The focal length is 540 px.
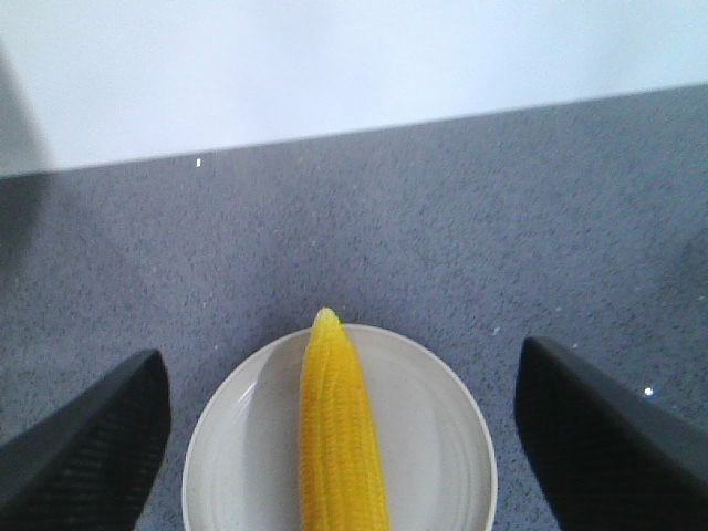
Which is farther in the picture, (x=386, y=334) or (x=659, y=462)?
(x=386, y=334)

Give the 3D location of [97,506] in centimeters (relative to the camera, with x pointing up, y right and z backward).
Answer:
(-4.1, -3.7, -8.6)

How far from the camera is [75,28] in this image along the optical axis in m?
0.476

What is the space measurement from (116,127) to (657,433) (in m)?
0.572

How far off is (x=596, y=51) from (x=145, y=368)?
592mm

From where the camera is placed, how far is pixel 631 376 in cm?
38.8

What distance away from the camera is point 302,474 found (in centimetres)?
32.2

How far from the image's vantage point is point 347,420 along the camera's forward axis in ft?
1.103

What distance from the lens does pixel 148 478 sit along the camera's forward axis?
10.7cm

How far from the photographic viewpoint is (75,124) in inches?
21.69

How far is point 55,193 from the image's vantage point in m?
0.574

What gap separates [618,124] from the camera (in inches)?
22.23

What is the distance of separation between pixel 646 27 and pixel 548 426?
22.73 inches

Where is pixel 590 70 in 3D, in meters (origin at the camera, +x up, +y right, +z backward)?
(0.184, 0.266, -0.579)

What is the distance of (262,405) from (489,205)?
27.2 centimetres

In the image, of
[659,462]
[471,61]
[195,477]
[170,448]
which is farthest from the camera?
[471,61]

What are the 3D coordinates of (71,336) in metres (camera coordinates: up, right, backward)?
(-0.075, -0.219, -0.455)

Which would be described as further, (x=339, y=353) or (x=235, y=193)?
(x=235, y=193)

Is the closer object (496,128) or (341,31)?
(341,31)

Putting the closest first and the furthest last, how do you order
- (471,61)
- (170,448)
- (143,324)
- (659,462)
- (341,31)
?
1. (659,462)
2. (170,448)
3. (143,324)
4. (341,31)
5. (471,61)

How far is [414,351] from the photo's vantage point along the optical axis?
392 mm

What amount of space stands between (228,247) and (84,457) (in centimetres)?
42.6

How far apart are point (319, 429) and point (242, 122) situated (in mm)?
353
